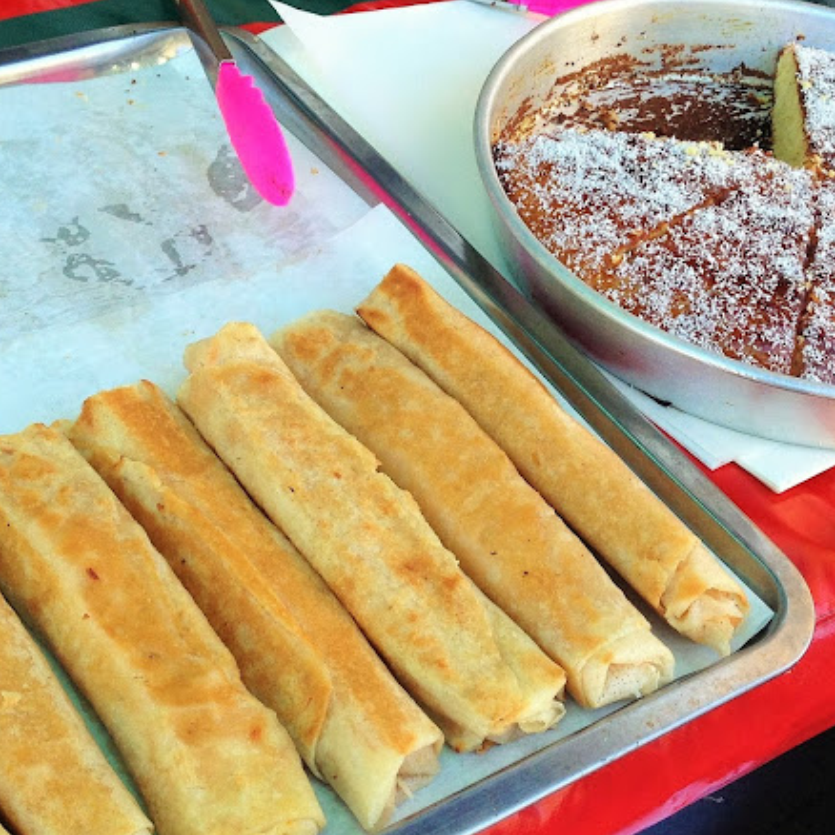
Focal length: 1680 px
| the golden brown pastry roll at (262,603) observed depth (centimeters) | 69.6 |
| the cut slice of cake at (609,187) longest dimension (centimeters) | 13.3 |
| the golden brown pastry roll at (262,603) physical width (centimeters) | 4.7 |
